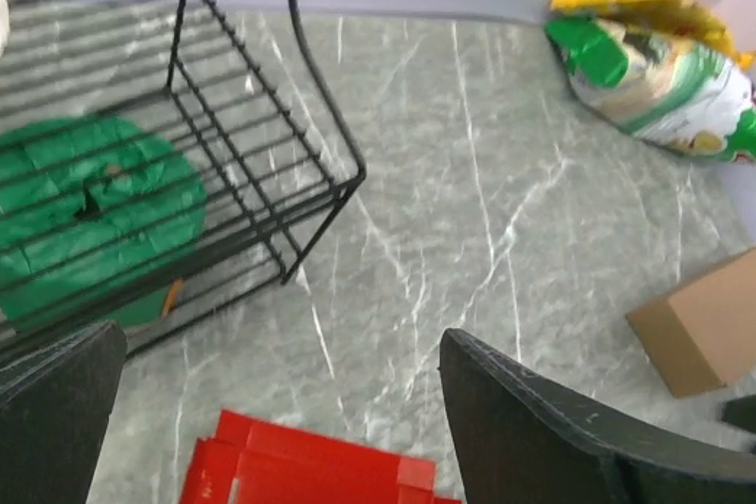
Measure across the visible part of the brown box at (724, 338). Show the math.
Physical size ≈ 9.7 cm
Edges: (693, 279), (744, 374)
Size in pixels = √((744 - 693)² + (374 - 279)²) = 108 px
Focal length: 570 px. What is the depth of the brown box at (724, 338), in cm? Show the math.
Distance from the camera = focal length × physical size / size in pixels = 570 × 9.7 / 108 = 51.2 cm
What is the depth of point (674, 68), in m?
0.596
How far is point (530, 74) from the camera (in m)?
0.675
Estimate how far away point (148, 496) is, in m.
0.377
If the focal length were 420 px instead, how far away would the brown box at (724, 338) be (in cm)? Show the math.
Distance from the camera = focal length × physical size / size in pixels = 420 × 9.7 / 108 = 37.7 cm
